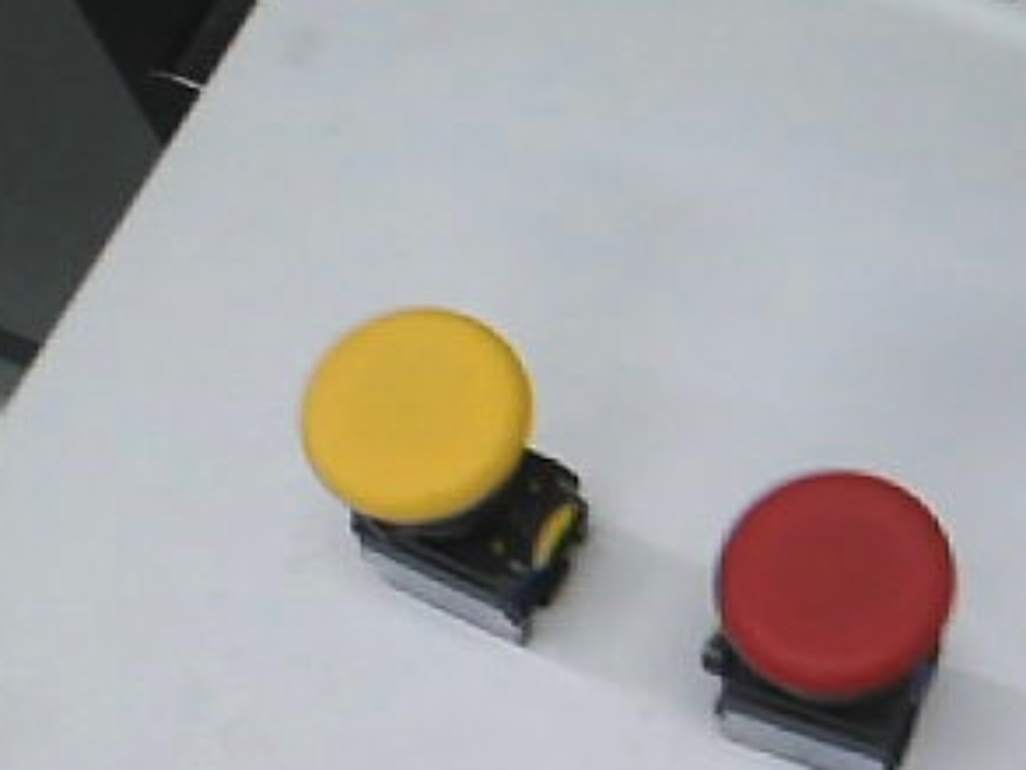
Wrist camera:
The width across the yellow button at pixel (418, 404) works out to 1.4 inches.
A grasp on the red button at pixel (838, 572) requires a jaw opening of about 1.5 inches.
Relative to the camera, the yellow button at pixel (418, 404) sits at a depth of 11.1 inches.
